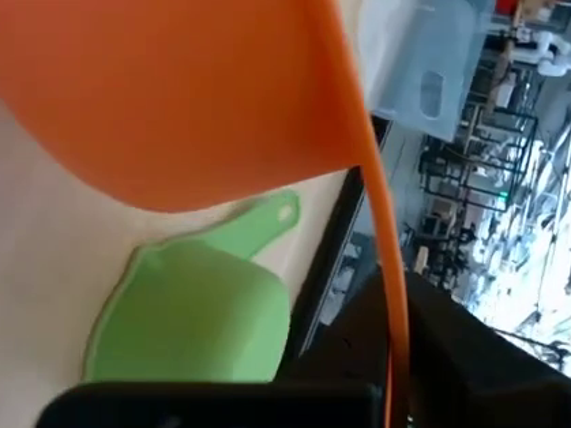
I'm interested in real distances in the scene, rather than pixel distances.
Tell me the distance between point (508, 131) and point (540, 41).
141.5 centimeters
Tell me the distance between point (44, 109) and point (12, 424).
10.3 centimeters
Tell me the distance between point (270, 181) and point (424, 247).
431.4 centimeters
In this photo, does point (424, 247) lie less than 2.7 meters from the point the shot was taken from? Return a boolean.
false
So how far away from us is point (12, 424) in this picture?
13.8 centimeters
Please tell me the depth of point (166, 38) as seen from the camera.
7.1 centimeters
